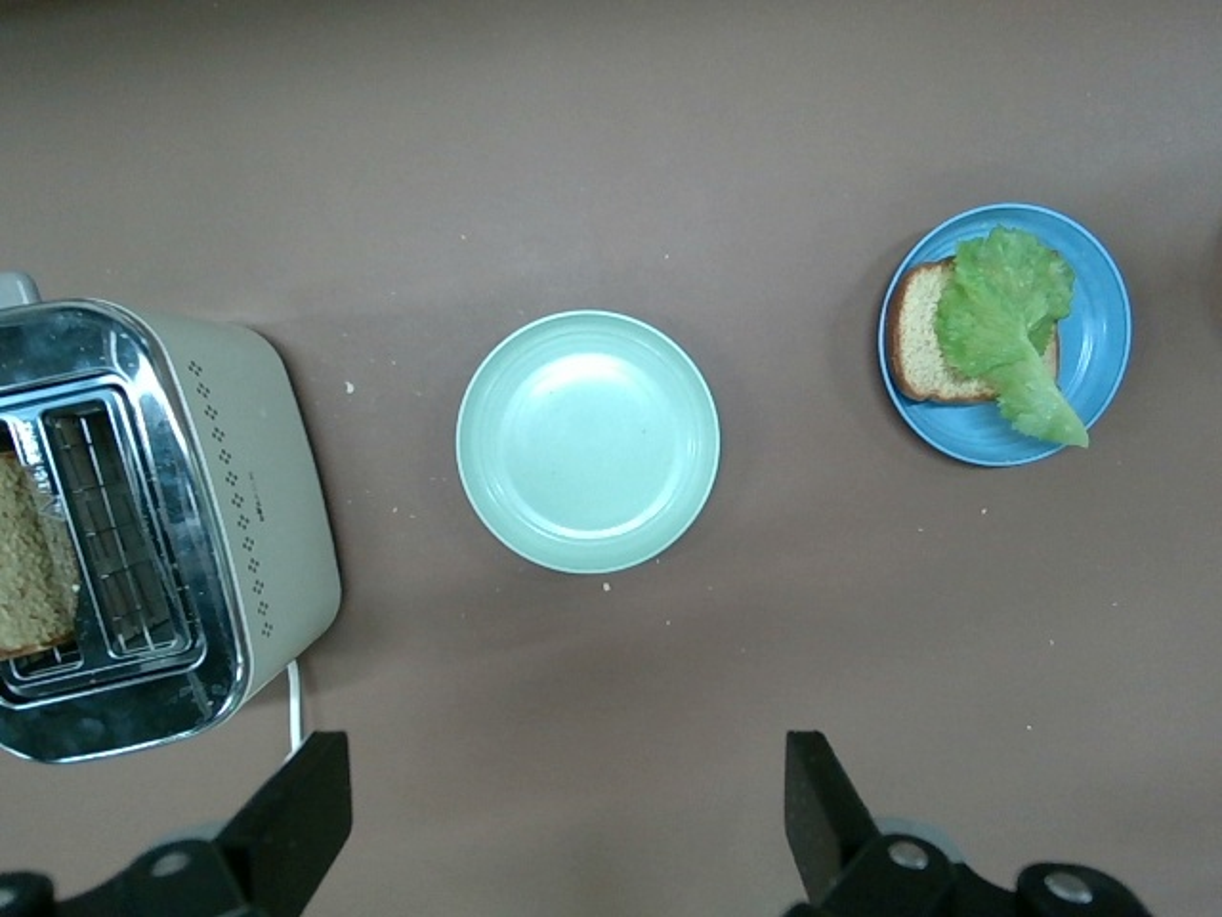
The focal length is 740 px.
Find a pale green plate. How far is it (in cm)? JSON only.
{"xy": [589, 442], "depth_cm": 57.5}
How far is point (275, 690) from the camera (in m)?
0.59
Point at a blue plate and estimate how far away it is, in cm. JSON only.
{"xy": [1104, 327], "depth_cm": 56.7}
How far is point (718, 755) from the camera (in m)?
0.61
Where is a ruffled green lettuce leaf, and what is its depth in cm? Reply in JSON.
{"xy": [1003, 316], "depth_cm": 52.5}
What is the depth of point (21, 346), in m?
0.38
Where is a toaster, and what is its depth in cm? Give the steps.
Position in the image: (256, 516)
Opposite edges: (171, 318), (171, 742)
Size in the image = 742 − 318 = 424 px
True size ≈ 24.0 cm
Distance = focal length × true size / size in the image = 740 × 24.0 / 424 = 41.9 cm
